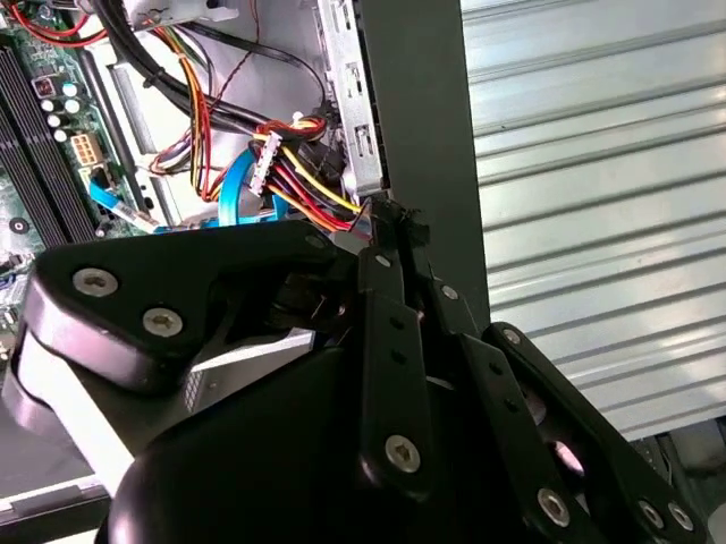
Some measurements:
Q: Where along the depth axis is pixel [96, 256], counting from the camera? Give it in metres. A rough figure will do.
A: 0.07 metres
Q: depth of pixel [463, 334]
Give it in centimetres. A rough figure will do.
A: 10 centimetres
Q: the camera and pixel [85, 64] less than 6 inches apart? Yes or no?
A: no
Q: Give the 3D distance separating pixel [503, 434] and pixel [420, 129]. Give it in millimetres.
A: 125 millimetres
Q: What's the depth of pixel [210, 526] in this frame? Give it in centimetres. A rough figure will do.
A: 5 centimetres
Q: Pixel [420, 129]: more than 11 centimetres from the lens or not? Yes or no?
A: yes
